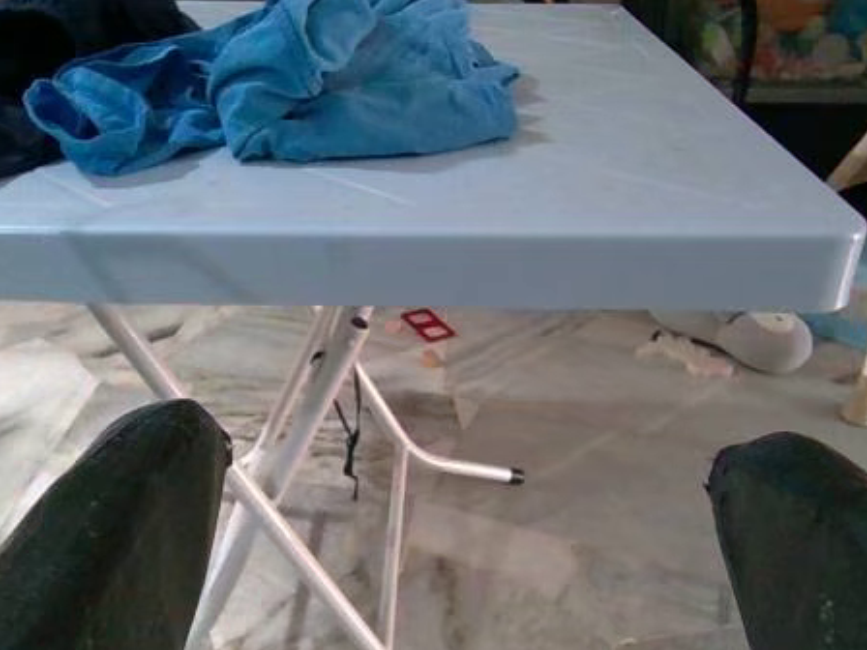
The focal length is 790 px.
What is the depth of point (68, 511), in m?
0.07
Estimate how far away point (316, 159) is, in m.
0.44
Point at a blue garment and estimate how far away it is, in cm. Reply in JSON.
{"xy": [353, 66], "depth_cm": 43.1}
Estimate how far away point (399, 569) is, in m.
1.20
